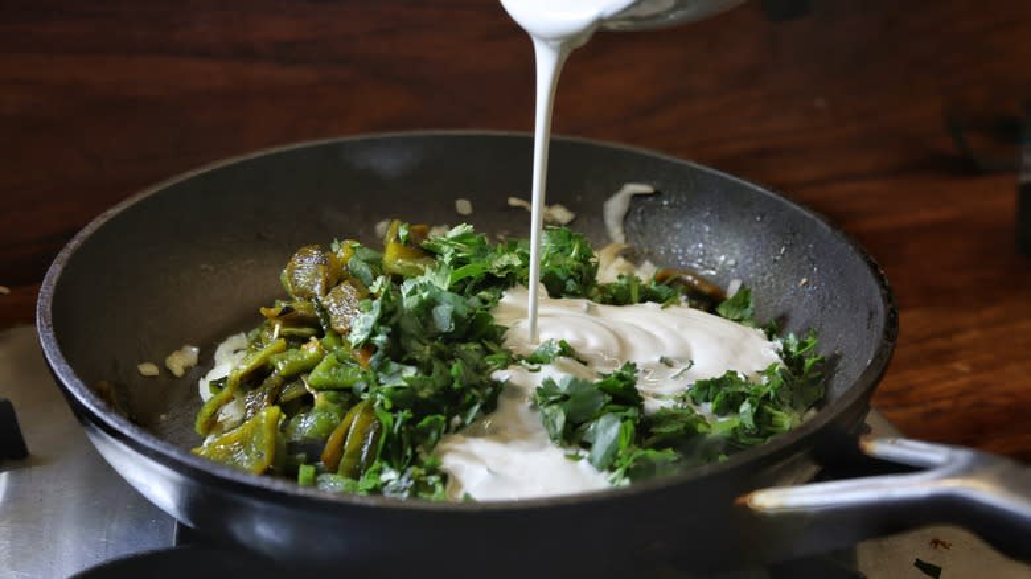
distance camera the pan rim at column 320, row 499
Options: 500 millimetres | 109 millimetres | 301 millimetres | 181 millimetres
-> 500 millimetres
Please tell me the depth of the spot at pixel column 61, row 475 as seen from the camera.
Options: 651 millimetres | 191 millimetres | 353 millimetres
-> 651 millimetres
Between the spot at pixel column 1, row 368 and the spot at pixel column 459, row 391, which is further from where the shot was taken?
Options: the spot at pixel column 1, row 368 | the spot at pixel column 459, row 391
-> the spot at pixel column 1, row 368
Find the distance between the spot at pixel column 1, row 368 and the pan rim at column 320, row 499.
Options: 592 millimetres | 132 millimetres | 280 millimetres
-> 280 millimetres
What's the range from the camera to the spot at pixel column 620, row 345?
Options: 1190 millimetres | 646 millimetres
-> 646 millimetres
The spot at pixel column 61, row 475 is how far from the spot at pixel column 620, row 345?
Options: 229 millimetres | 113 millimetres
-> 229 millimetres
